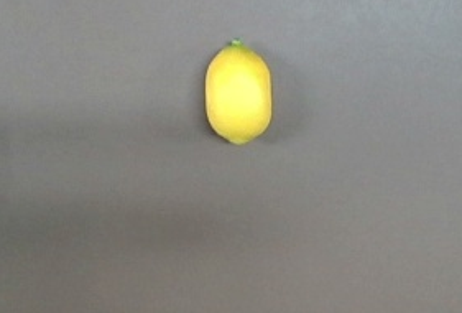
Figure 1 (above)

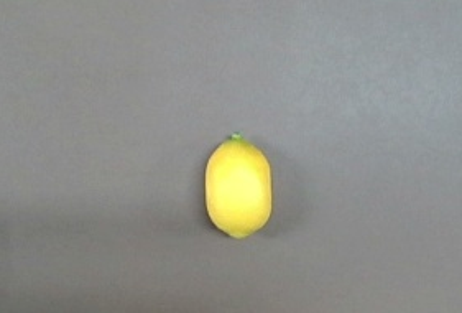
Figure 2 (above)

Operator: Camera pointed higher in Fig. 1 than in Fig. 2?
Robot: no
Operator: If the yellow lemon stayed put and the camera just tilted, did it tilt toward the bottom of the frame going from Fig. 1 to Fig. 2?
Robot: no
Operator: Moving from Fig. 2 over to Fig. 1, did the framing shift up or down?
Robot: down
